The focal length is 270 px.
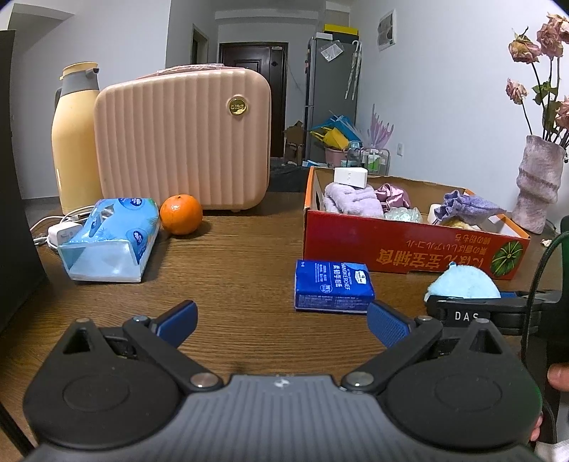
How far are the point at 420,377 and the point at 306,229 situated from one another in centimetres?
23.4

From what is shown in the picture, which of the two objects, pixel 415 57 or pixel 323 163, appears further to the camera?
pixel 323 163

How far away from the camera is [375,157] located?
1.772 m

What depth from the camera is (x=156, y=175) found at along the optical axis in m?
0.378

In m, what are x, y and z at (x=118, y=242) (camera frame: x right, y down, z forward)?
(-0.167, 0.005, 0.233)

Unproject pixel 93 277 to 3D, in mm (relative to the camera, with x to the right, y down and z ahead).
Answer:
(-213, 45, 242)

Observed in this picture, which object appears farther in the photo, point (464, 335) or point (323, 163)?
point (323, 163)

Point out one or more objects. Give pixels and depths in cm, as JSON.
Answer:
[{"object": "yellow thermos", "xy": [73, 138], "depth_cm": 34.2}, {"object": "box", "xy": [391, 245], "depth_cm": 27.8}, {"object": "white charger", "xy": [62, 230], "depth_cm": 28.3}, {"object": "blue tissue pack", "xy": [110, 238], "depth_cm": 23.1}, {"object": "pink ribbed case", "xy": [184, 138], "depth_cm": 35.6}, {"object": "blue handkerchief pack", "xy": [331, 285], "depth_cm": 23.4}]

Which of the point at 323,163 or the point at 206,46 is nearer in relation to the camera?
the point at 323,163

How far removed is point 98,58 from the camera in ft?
5.751

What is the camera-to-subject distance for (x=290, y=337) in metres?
0.211

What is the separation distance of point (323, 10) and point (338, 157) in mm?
2340

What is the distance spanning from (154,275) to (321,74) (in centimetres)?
285.5

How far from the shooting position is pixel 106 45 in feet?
5.583

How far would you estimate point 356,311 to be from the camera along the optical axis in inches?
9.16

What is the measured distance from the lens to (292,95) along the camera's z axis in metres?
4.035

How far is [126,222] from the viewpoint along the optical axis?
26.5 centimetres

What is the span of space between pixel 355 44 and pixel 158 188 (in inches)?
114.73
